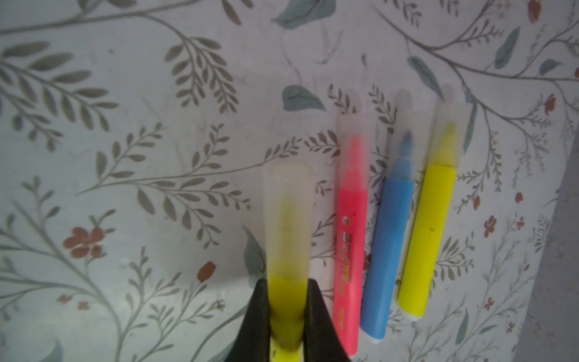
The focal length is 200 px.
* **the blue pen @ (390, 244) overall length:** 0.12 metres.
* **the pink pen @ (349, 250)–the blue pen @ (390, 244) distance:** 0.03 metres.
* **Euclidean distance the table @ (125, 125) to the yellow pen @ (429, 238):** 0.17 metres.
